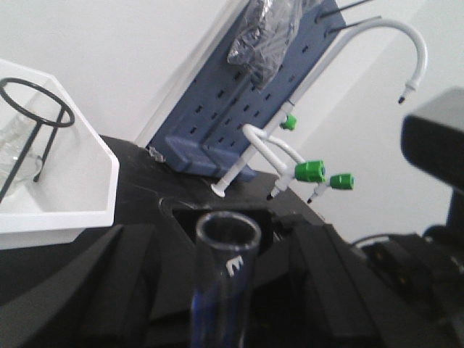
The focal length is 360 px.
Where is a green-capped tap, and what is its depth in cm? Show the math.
Location: (309, 172)
Opposite edges: (294, 171), (325, 171)
Span in pixels = 325 - 294 = 31 px
Actual span ≈ 5.6 cm
Depth = focal length × actual span / span in pixels = 360 × 5.6 / 31 = 65.0 cm
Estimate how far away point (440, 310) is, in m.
0.109
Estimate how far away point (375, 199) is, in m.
1.267
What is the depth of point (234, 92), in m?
0.873
